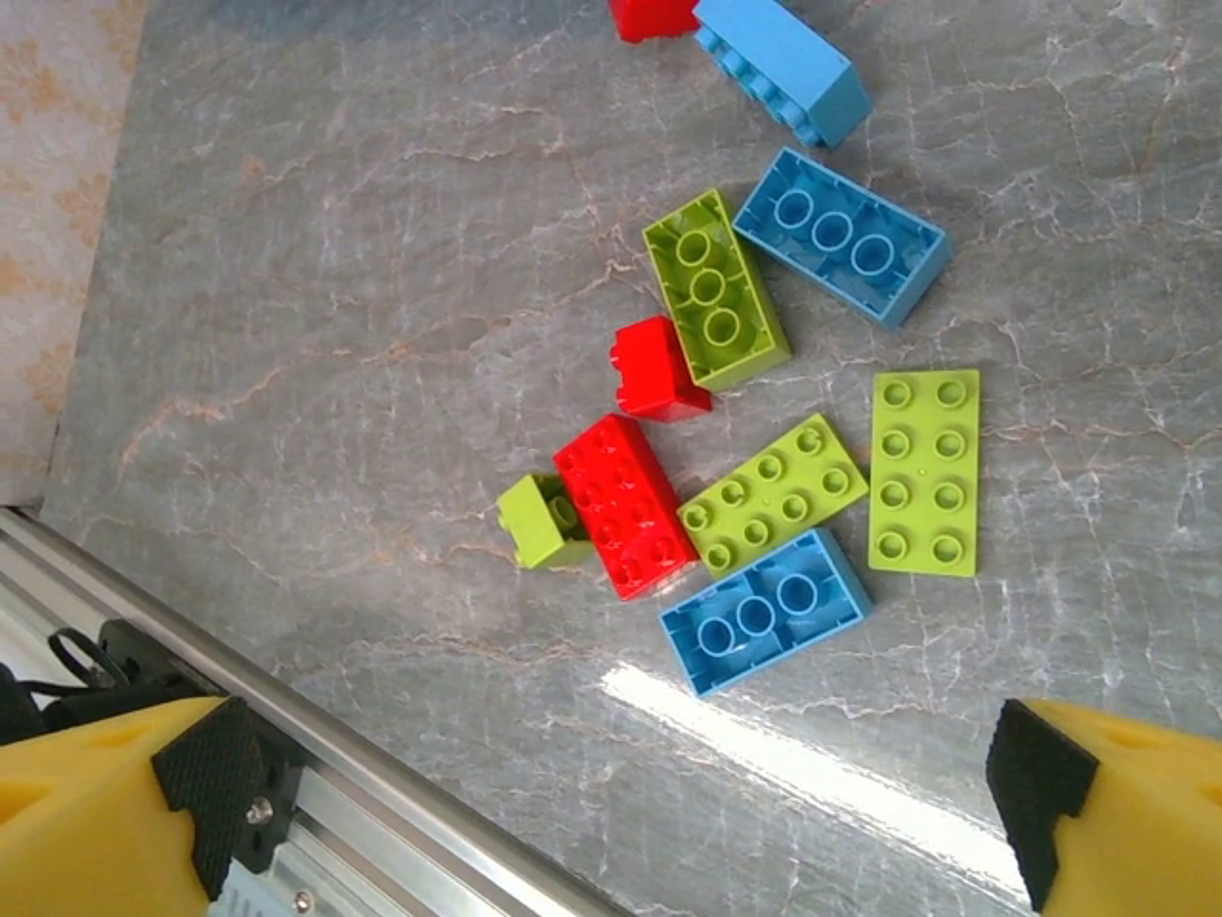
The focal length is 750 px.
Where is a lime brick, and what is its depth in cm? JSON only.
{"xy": [927, 411], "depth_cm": 23.4}
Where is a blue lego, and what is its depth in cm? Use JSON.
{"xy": [799, 593], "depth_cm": 24.4}
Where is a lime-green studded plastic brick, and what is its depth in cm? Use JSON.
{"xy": [804, 478], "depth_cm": 25.2}
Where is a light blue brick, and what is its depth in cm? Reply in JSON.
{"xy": [783, 65], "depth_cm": 24.4}
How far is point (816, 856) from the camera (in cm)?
25.0
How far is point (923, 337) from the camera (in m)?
0.245
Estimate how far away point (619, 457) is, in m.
0.279
